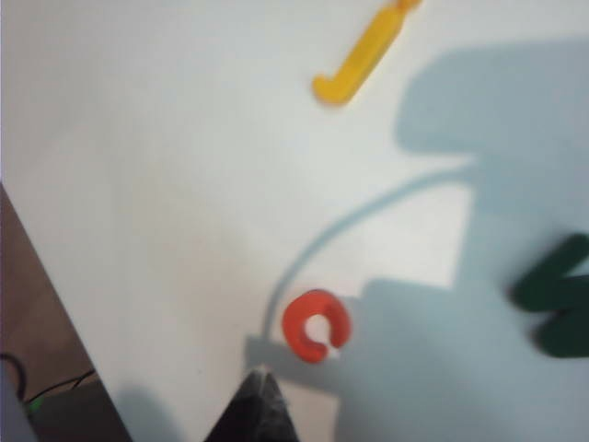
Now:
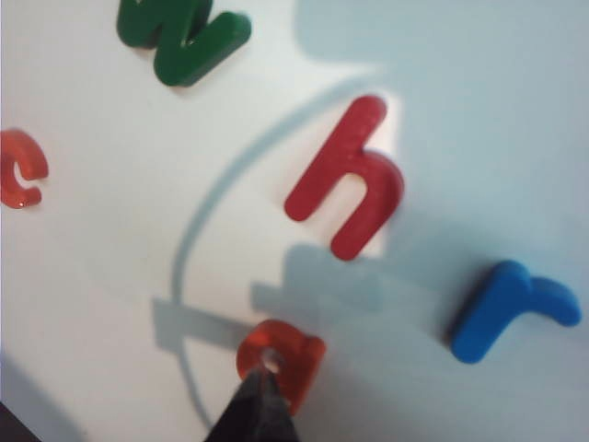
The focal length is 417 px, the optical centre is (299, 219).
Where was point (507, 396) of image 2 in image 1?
out of view
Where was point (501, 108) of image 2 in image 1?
out of view
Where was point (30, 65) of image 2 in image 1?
[369, 254]
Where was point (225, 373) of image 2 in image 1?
out of view
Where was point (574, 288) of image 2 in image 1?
out of view
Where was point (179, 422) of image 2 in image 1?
out of view
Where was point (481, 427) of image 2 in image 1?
out of view
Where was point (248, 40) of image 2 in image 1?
out of view
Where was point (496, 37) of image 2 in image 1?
out of view
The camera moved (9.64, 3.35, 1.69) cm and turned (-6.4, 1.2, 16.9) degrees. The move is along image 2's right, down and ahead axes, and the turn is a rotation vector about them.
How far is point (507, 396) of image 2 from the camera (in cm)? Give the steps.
Match in image 1: out of view, so can't triangulate
Depth by eye: about 9.2 cm
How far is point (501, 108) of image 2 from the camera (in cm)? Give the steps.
Match in image 1: out of view, so can't triangulate
Depth by eye: about 7.7 cm
